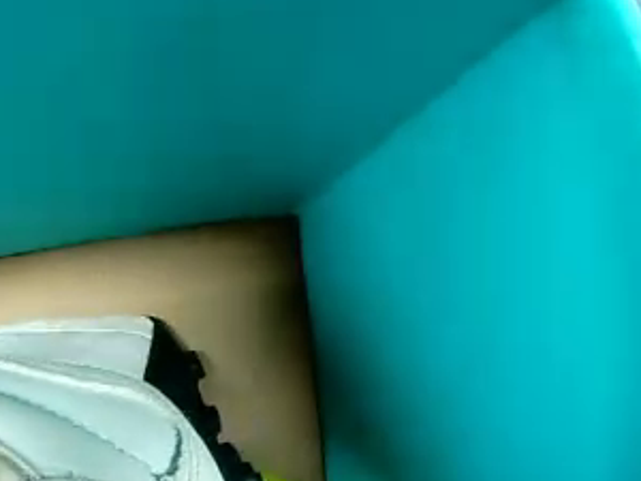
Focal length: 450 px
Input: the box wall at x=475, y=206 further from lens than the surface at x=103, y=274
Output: no
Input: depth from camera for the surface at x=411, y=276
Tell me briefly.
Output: Roughly 9.1 cm from the viewpoint.
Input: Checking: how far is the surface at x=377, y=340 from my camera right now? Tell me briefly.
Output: Looks like 10.8 cm.
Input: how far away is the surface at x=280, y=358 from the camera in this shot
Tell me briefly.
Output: Approximately 15.2 cm.
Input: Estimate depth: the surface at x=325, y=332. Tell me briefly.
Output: I'd estimate 14.3 cm.
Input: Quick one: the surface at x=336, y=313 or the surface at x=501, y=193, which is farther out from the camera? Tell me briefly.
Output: It would be the surface at x=336, y=313.
